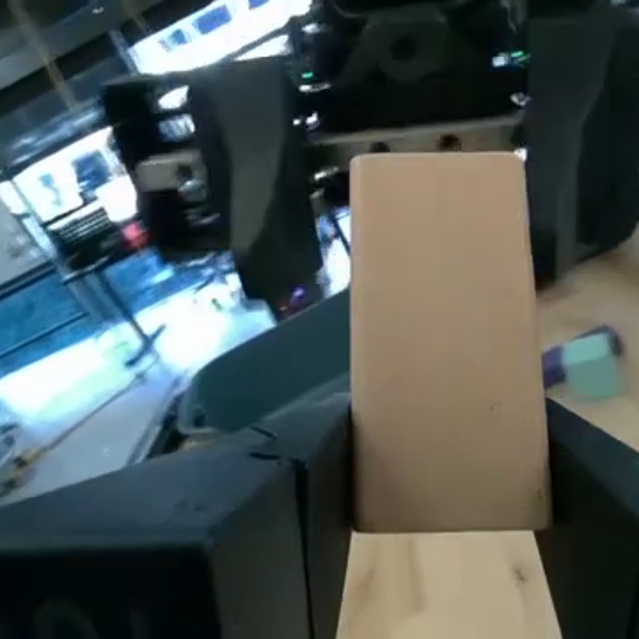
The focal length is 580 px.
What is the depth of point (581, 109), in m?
0.125
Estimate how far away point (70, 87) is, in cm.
359.9
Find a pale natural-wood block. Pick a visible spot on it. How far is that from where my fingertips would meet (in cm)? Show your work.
Where the fingertips would meet: pixel (435, 426), depth ≈ 11.0 cm
Pale natural-wood block: pixel (449, 405), depth ≈ 8.6 cm
Ahead = object depth - fingertip depth = 8.6 - 11.0 = -2.4 cm
Right of the fingertips ≈ 0.0 cm
Down from the fingertips ≈ -0.7 cm
Total distance = √(ahead² + right² + down²) = √((-2.4)² + 0.0² + (-0.7)²) = 2.5 cm
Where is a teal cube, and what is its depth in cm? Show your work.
Position in the image: (586, 354)
Opposite edges: (585, 338), (597, 397)
Span in pixels = √((597 - 585)² + (397 - 338)²) = 60 px
True span ≈ 4.0 cm
Depth = focal length × true span / span in pixels = 580 × 4.0 / 60 = 38.7 cm
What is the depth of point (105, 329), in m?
4.151
